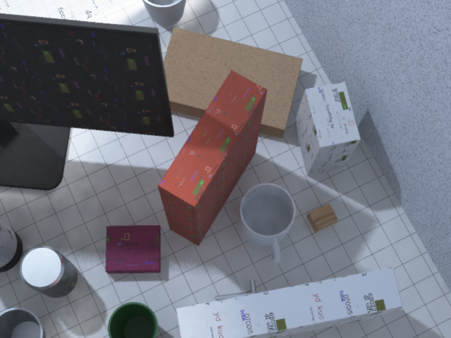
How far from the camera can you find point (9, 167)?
4.143 feet

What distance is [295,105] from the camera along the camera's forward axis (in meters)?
1.312

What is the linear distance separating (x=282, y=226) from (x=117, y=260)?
0.277m

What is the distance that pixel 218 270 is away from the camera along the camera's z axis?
1.232 m

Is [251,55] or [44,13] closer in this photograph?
[251,55]

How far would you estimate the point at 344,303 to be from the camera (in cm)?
101.7

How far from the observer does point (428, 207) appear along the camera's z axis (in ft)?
3.787

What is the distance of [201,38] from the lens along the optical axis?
1.292 metres

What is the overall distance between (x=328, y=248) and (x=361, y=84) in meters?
0.276

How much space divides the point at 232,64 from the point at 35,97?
0.365 m

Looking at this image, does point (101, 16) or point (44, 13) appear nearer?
point (101, 16)

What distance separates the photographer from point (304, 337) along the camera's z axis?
1.205m

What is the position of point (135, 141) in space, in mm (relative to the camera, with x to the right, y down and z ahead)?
(-155, -48, 1289)

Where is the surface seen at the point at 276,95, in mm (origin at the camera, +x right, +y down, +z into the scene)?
(86, -124, 1266)

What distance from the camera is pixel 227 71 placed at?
1.276 meters

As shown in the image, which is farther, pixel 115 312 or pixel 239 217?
pixel 239 217

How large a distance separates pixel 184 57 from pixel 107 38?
0.441 m
